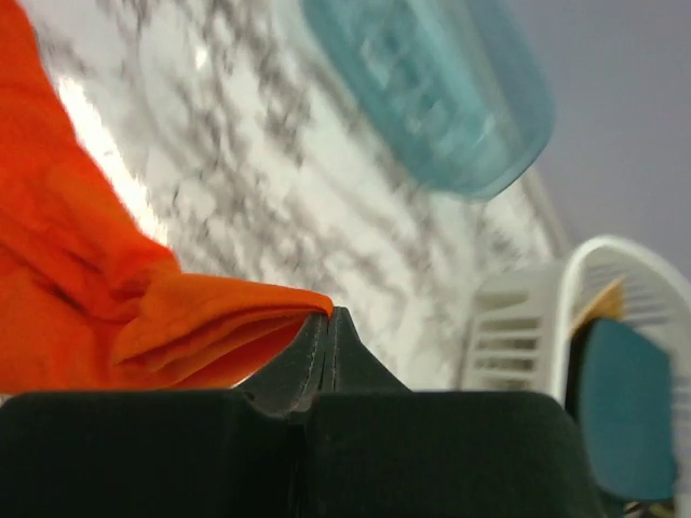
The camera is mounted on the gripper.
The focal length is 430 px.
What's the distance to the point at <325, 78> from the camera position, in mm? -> 503 mm
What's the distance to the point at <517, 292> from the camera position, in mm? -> 488 mm
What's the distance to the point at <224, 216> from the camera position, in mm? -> 429 mm
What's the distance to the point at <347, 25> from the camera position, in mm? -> 528 mm
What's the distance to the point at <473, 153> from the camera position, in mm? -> 599 mm
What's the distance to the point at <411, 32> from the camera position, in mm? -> 573 mm
